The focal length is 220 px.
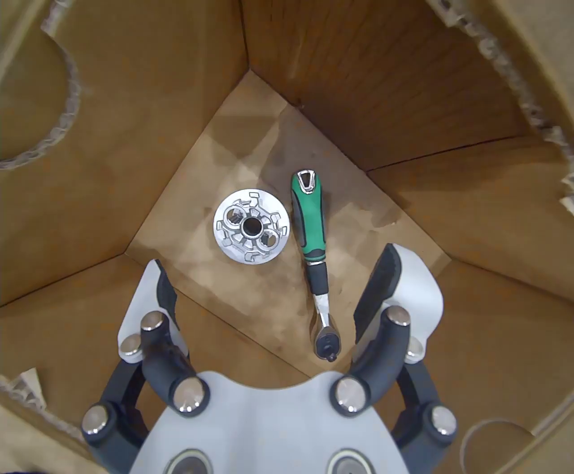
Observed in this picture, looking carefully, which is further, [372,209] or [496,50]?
[372,209]

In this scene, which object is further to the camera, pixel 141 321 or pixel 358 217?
pixel 358 217

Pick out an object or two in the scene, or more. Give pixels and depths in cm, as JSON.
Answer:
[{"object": "green handle", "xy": [309, 225], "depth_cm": 19.9}]

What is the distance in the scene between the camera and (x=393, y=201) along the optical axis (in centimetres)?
22.1

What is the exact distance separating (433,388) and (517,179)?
9.9 cm

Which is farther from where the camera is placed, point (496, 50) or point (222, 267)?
point (222, 267)

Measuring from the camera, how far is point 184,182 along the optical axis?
0.211 metres

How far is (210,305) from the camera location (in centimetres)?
24.0

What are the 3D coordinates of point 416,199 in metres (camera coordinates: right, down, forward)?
(0.115, -0.032, 0.185)

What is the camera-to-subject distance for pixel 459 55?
0.066 m

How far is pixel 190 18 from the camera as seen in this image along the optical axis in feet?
0.308

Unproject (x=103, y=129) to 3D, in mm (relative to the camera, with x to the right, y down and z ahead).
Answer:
(-86, -52, 97)

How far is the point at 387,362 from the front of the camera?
66 mm

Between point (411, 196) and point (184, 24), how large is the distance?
0.194 meters

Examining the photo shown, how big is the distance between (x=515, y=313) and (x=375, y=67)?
0.686ft

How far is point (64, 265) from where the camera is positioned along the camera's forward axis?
141 millimetres

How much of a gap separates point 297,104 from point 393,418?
0.963ft

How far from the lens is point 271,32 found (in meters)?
0.118
